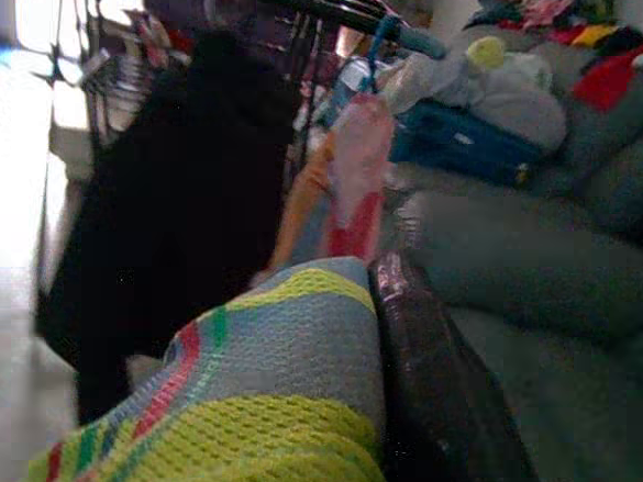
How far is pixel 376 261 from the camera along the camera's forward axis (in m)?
0.087

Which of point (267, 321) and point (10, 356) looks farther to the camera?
point (10, 356)

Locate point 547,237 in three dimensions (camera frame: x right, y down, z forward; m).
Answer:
(0.412, -0.006, 0.804)

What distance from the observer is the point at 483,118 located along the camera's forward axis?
104.4 centimetres

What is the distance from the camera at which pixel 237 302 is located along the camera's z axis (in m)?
0.073

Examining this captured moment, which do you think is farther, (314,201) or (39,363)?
(39,363)

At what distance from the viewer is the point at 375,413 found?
0.057m

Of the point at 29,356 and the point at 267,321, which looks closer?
the point at 267,321

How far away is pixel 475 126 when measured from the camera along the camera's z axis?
1028mm

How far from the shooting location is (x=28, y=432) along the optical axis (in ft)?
2.643

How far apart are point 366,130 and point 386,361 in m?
0.470

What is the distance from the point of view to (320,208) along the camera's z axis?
457 millimetres

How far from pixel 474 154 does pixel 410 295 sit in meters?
1.070

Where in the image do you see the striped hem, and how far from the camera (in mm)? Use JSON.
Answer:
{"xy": [273, 358], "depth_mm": 60}

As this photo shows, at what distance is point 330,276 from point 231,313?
1.7cm

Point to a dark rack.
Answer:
[340,10]

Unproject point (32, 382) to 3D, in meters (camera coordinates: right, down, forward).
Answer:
(-0.567, 0.278, 0.877)

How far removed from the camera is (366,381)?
0.192 ft

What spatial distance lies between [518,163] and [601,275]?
1.257 feet
